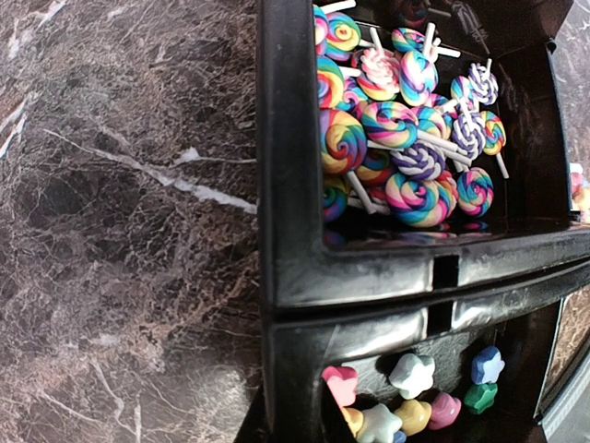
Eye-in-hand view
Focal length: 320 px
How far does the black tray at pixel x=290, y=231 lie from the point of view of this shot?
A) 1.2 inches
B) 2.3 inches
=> B)
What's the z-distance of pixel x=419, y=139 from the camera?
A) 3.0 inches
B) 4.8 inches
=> B)
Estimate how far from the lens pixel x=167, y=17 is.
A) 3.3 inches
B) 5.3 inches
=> B)
